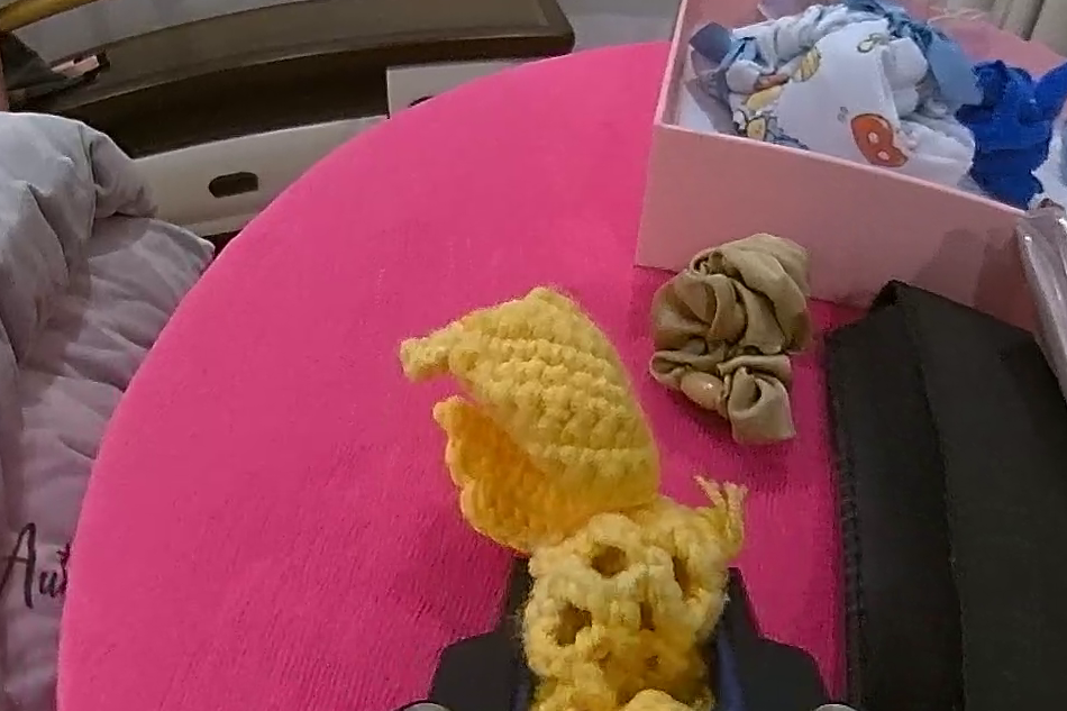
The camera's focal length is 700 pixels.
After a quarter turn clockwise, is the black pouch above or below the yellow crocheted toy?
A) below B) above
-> A
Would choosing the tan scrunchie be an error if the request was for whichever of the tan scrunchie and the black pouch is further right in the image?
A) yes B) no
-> A
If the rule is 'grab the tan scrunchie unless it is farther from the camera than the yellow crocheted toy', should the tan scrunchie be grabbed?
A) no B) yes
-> A
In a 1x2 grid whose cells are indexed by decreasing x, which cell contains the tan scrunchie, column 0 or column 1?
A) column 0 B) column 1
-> A
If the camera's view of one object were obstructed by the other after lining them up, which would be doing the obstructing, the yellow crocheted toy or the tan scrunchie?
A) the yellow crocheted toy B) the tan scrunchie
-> A
